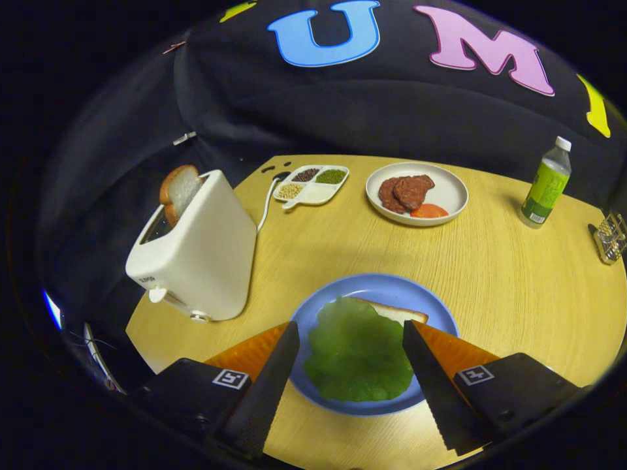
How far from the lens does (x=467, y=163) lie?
43.9 cm

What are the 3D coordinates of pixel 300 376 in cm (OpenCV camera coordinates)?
(-2.3, 17.4, 18.4)

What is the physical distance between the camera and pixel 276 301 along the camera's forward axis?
28.7 centimetres

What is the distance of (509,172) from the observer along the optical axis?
0.377 metres

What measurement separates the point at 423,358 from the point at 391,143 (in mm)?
587

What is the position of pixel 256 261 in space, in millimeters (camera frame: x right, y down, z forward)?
(-98, 50, 354)

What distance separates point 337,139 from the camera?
586 millimetres

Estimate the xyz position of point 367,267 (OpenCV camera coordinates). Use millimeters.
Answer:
(75, 53, 293)

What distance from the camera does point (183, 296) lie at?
0.704 feet

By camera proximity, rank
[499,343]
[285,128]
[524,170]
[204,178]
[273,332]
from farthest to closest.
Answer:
[285,128] > [524,170] > [204,178] > [499,343] > [273,332]

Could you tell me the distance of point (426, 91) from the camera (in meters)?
0.350

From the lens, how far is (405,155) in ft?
1.716

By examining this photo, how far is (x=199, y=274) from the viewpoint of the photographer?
224mm

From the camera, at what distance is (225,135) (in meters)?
0.735

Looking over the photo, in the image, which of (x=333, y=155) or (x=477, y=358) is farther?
(x=333, y=155)

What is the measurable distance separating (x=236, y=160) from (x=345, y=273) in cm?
79.8

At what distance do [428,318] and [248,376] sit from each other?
0.208m

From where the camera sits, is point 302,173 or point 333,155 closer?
point 302,173

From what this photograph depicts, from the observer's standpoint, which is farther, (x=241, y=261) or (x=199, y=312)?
(x=241, y=261)

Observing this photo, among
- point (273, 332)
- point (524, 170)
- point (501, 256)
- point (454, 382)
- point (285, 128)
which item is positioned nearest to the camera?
point (454, 382)

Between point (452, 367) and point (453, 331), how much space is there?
0.140 meters

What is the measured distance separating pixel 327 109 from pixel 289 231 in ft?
1.418
